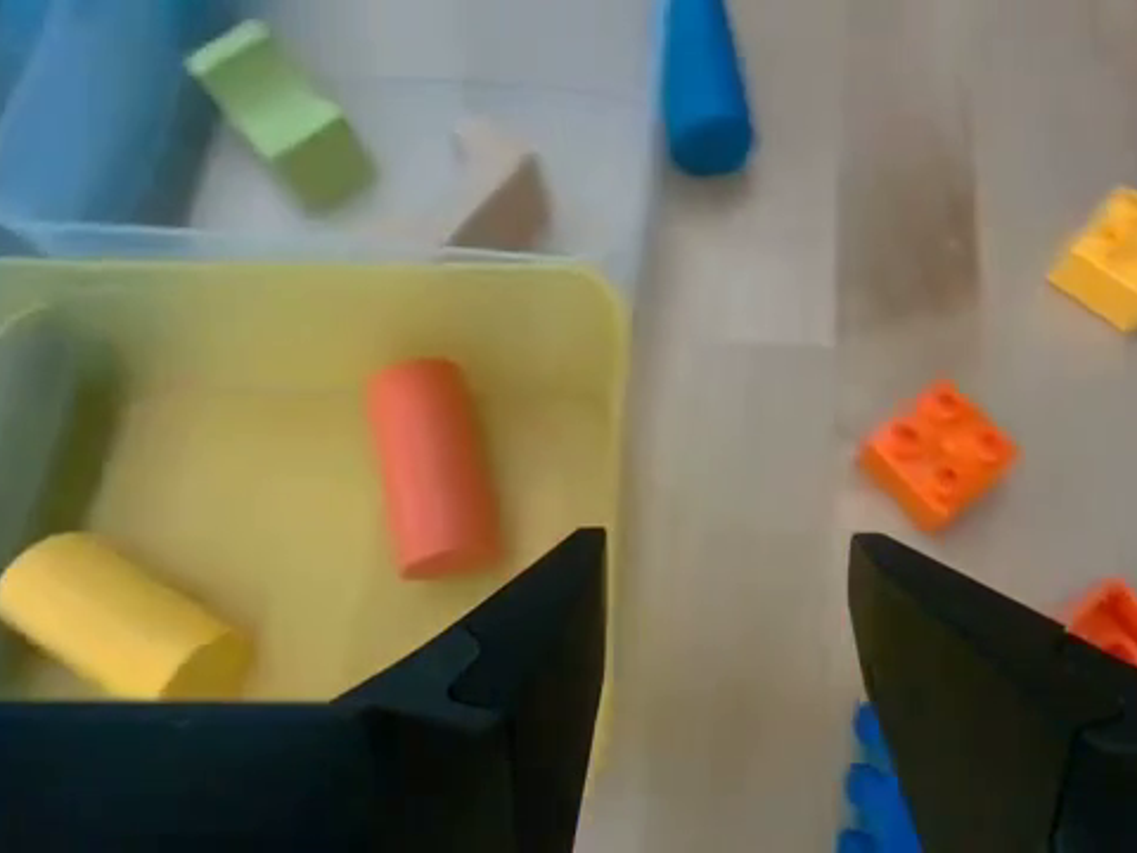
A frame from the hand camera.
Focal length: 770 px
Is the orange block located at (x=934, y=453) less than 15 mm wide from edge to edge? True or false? false
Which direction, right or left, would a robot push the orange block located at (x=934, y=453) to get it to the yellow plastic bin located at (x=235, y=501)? left
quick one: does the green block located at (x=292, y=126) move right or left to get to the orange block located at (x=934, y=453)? right
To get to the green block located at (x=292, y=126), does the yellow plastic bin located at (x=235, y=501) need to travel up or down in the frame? up
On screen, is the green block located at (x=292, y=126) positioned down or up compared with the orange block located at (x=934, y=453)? up
